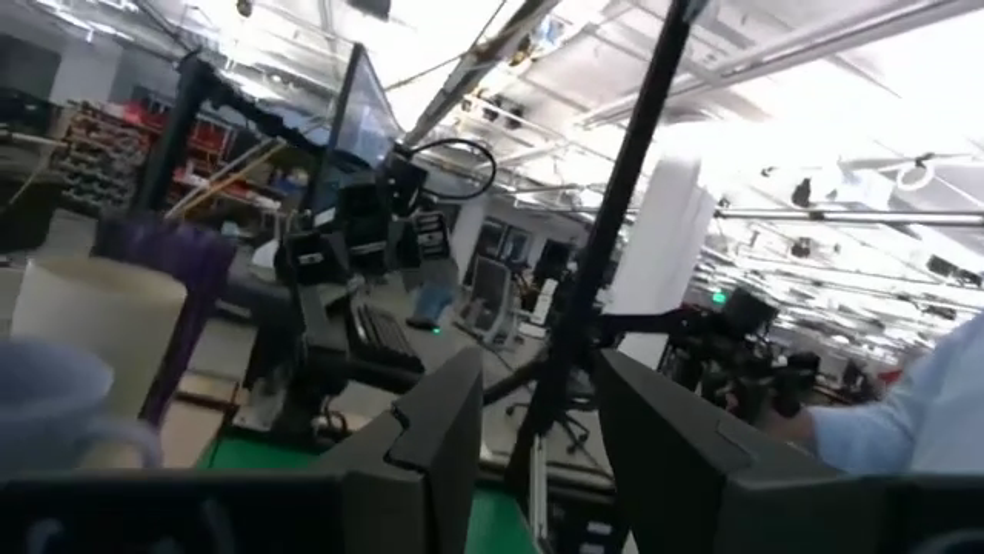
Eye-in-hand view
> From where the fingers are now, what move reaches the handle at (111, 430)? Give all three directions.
Left by 19.1 centimeters / down by 8.9 centimeters / forward by 9.6 centimeters
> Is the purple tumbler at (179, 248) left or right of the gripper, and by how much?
Left by 23.3 centimeters
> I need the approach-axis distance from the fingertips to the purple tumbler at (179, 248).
23.6 centimeters
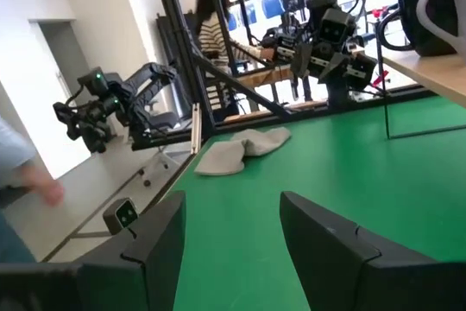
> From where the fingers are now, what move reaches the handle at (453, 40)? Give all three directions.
Right by 23.1 centimeters / up by 6.7 centimeters / forward by 20.9 centimeters
